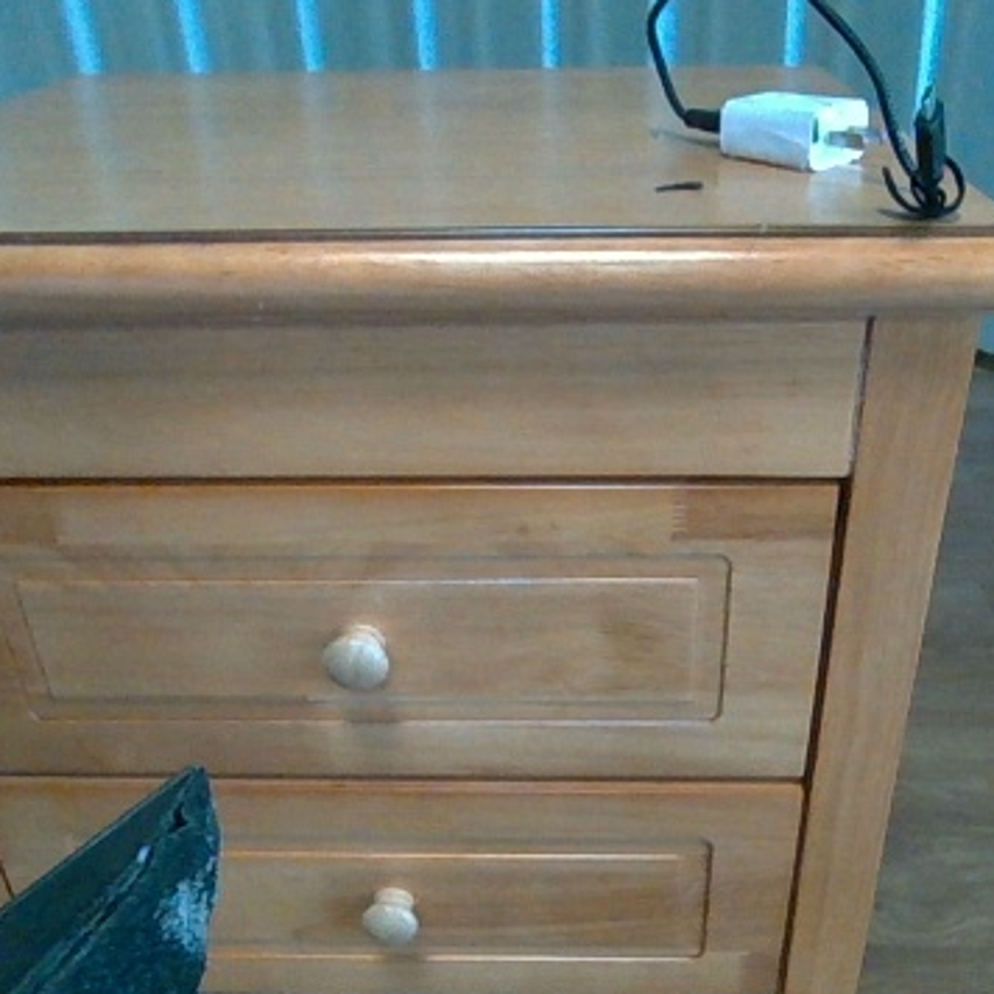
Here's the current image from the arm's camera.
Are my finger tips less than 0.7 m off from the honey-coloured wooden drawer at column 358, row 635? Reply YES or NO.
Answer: YES
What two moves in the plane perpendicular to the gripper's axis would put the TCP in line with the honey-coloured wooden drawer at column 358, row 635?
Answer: left by 0.091 m; down by 0.179 m
